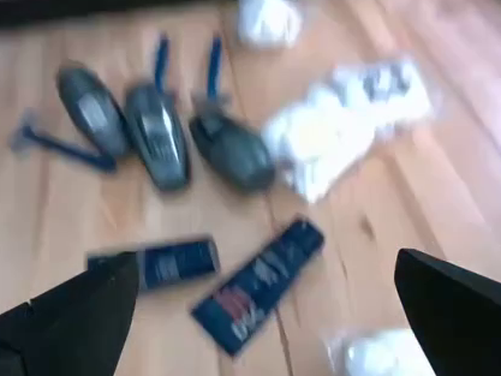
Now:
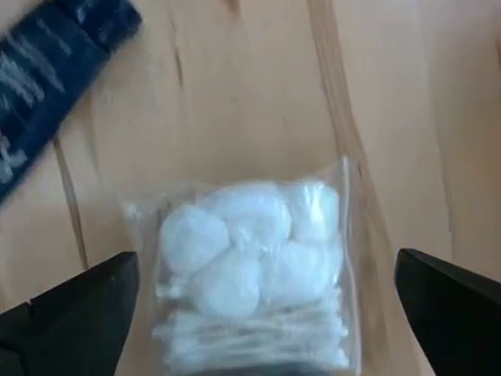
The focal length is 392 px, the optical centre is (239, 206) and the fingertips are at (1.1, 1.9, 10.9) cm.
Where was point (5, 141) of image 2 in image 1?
[253, 305]
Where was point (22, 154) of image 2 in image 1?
[261, 311]
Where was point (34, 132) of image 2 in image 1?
[269, 299]
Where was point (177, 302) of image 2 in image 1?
out of view
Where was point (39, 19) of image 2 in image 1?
[278, 241]
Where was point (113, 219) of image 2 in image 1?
[310, 356]
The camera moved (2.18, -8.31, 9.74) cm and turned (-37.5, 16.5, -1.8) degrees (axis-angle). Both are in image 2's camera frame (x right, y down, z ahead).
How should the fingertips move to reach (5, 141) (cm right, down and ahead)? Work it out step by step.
In image 1: (253, 305)
Lens distortion: small
Without the rotation = (253, 305) rotated by (37.5, -16.5, 1.8) degrees = (132, 32)
Disparity in x = 132 − 5 = 127 px
Pixels from centre = 132 − 239 = -107 px
Depth = (focal length × move right − pixels from centre × move ahead) / disparity = (392 × 2.18 − (-107) × 9.74) / 127 = (854.56 − (-1042.18)) / 127 = 1896.74 / 127 = 14.9 cm
Right of the camera = (x − centre x) × depth / focal length = (5 − 239) × 14.9 / 392 = -8.9 cm
Down from the camera = (y − centre y) × depth / focal length = (141 − 206) × 14.9 / 392 = -2.5 cm
Offset = (right, down, depth) − fingertips = (-8.9, -2.5, 14.9) − (1.1, 1.9, 10.9) = (-10.0, -4.4, 4.0) cm
Is that point where the fingertips would close? no
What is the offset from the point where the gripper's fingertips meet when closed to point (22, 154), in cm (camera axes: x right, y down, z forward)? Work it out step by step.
In image 1: (261, 311)
Lens distortion: small
Without the rotation = (261, 311) rotated by (37.5, -16.5, 1.8) degrees = (141, 39)
Disparity in x = 141 − 22 = 119 px
Pixels from centre = 141 − 239 = -98 px
Depth = (focal length × move right − pixels from centre × move ahead) / disparity = (392 × 2.18 − (-98) × 9.74) / 119 = (854.56 − (-954.52)) / 119 = 1809.08 / 119 = 15.2 cm
Right of the camera = (x − centre x) × depth / focal length = (22 − 239) × 15.2 / 392 = -8.4 cm
Down from the camera = (y − centre y) × depth / focal length = (154 − 206) × 15.2 / 392 = -2.0 cm
Offset = (right, down, depth) − fingertips = (-8.4, -2.0, 15.2) − (1.1, 1.9, 10.9) = (-9.5, -3.9, 4.3) cm
Is that point where the fingertips would close? no
